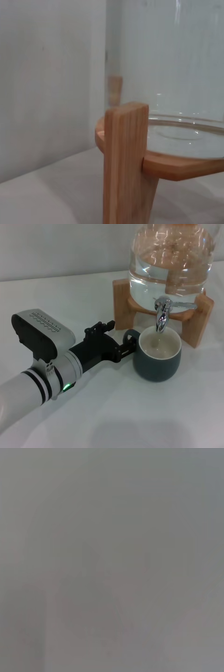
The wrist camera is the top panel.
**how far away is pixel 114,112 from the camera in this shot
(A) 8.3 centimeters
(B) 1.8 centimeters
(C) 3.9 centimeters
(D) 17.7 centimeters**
D

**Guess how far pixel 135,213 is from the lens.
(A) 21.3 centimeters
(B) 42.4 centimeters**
A

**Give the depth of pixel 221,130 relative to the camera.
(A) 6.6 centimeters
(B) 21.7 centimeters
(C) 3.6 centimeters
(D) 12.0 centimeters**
B

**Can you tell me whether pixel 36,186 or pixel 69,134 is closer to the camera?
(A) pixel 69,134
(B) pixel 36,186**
B

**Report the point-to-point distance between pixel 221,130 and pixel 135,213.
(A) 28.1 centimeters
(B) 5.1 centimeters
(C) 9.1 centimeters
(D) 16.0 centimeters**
C

